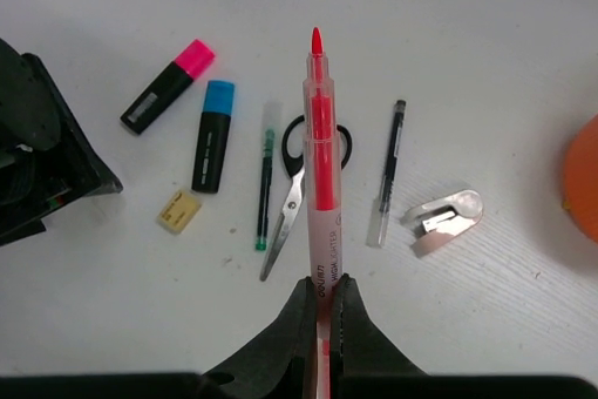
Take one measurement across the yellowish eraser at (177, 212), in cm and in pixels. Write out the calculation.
Physical span ≈ 3.6 cm
Endpoints: (166, 228), (192, 195)
Apparent span = √((192 - 166)² + (228 - 195)²) = 42 px
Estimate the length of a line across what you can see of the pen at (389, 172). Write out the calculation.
Physical span ≈ 14.2 cm
Endpoints: (375, 247), (404, 100)
Apparent span = √((404 - 375)² + (247 - 100)²) = 150 px
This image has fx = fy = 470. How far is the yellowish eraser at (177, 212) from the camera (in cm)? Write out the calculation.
Depth = focal length × physical span / apparent span = 470 × 3.6 / 42 = 40.3 cm
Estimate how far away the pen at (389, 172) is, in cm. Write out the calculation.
Depth = focal length × physical span / apparent span = 470 × 14.2 / 150 = 44.5 cm
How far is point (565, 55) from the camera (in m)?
0.46
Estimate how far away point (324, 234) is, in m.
0.13
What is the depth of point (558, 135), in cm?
44.5
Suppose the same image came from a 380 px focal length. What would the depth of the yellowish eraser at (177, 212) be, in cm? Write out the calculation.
Depth = focal length × physical span / apparent span = 380 × 3.6 / 42 = 32.6 cm
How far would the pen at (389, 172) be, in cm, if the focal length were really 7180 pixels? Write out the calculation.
Depth = focal length × physical span / apparent span = 7180 × 14.2 / 150 = 679.7 cm
